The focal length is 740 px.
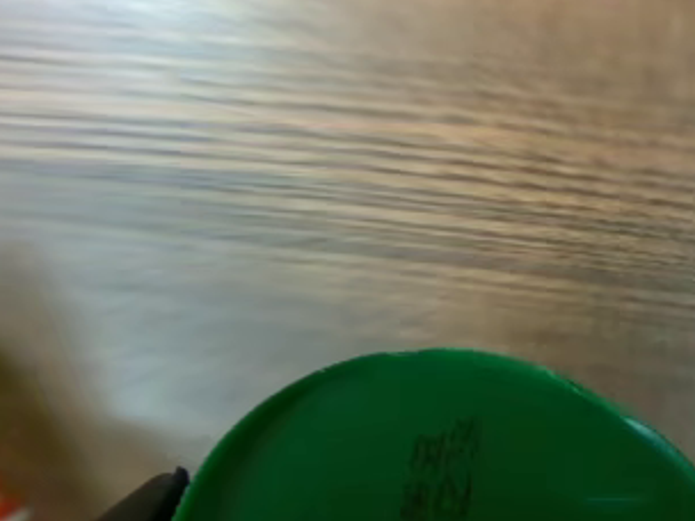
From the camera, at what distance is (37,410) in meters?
0.197

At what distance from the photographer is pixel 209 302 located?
0.566ft

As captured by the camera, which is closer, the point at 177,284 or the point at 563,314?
the point at 563,314

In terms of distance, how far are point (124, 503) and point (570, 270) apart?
0.095 meters

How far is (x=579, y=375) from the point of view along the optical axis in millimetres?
154

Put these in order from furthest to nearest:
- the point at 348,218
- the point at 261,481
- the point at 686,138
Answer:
the point at 348,218, the point at 686,138, the point at 261,481

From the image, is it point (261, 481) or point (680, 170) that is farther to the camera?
point (680, 170)

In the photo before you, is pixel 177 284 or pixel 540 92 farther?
pixel 177 284

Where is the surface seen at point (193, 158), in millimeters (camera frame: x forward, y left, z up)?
(161, 31, 21)

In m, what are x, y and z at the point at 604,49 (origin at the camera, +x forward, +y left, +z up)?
(0.130, -0.047, 0.039)

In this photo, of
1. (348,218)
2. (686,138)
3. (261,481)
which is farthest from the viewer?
(348,218)

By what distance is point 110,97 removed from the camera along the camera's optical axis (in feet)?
0.529

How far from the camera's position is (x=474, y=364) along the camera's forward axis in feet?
0.264

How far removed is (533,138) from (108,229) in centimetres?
9.5

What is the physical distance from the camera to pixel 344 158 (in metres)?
0.152

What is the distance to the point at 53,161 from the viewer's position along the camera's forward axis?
0.170 m

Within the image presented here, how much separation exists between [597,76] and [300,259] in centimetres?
7.2

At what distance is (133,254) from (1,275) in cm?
3.5

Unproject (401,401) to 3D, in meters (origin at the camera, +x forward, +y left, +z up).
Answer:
(0.079, -0.006, -0.015)

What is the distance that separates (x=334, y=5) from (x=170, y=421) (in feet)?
0.348

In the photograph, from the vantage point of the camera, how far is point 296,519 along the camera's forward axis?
7.5 cm

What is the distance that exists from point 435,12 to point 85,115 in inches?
3.04

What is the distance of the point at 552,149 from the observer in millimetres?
139
